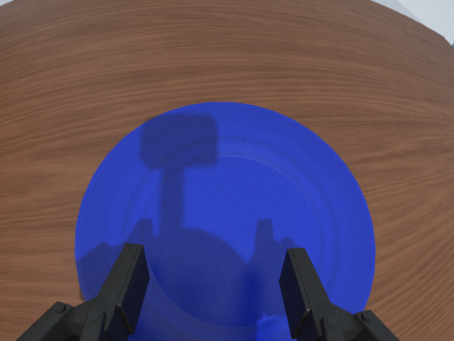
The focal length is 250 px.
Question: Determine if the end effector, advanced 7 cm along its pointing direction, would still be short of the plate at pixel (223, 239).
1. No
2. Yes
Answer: 1

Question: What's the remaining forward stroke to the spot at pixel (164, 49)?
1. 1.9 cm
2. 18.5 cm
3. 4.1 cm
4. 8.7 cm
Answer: 2

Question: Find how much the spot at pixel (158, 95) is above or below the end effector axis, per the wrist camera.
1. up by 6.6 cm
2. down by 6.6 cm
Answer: 1

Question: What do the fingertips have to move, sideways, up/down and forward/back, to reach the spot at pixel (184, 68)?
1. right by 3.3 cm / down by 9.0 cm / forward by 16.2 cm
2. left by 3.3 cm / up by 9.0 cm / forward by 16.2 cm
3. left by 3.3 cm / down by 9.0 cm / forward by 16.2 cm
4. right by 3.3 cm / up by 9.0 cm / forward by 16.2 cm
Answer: 2

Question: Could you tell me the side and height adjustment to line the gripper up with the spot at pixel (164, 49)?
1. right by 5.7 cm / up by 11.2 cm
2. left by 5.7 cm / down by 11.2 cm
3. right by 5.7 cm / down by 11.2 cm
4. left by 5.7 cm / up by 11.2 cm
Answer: 4

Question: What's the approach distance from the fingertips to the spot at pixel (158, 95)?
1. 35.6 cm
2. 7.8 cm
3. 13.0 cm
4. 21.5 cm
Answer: 3

